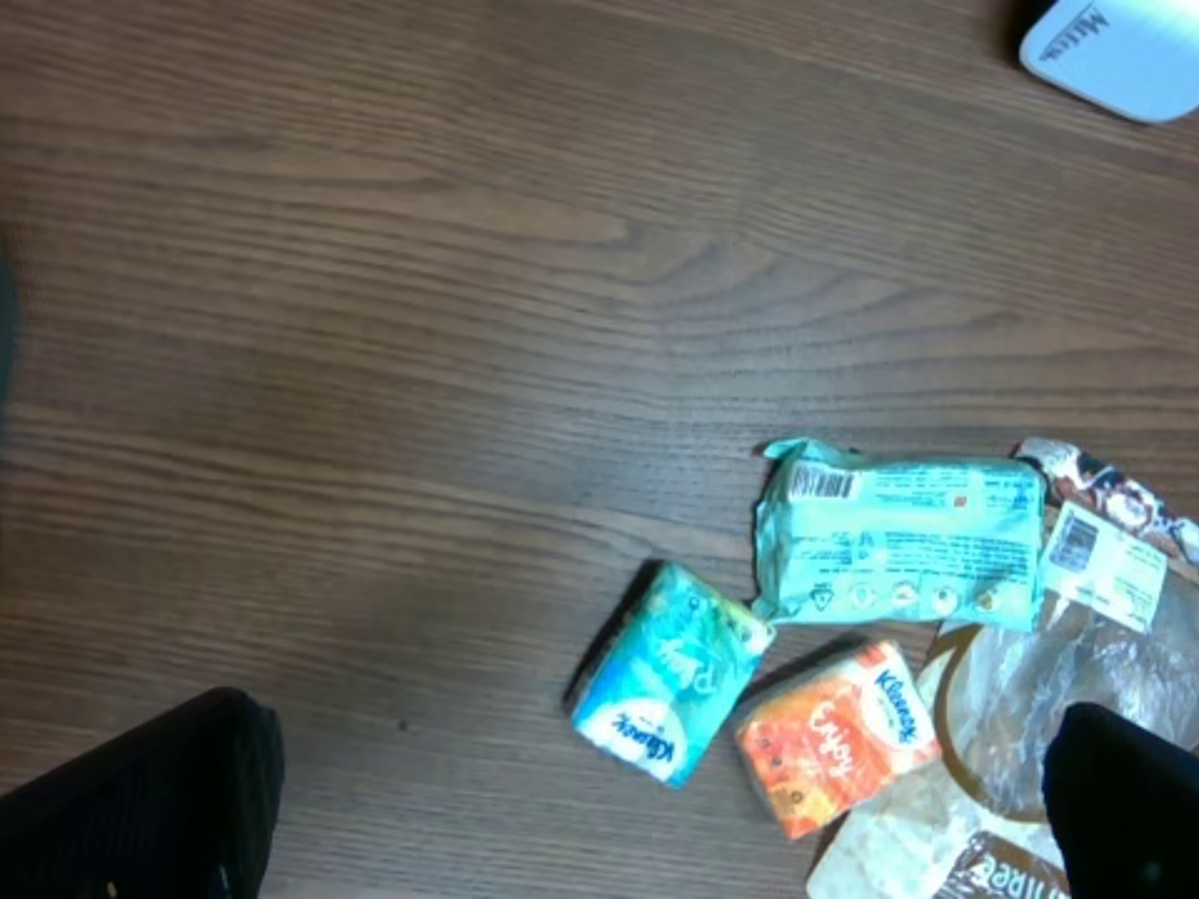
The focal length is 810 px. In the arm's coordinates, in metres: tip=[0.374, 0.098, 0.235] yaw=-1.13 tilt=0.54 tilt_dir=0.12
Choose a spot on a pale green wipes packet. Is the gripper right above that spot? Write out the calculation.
Pale green wipes packet: at (898, 540)
Spot straight below the gripper: (544, 564)
Gap right in the picture ≈ 0.141 m
Gap up in the picture ≈ 0.010 m
Picture right, in the arm's axes = (cos(yaw), sin(yaw)) = (cos(-1.13), sin(-1.13)) = (0.427, -0.904)
Picture up, in the arm's axes = (-sin(yaw), cos(yaw)) = (0.904, 0.427)
Move = gap right × picture right + gap up × picture up = 0.141 × (0.427, -0.904) + 0.010 × (0.904, 0.427) = (0.069, -0.123) m
New position = tip + move = (0.374, 0.098) + (0.069, -0.123) = (0.443, -0.025) m
Distance to move = √(0.069² + (-0.123)²) = 0.141 m
Lined up (within 0.02 m)? 0.141 ≥ 0.02, so no
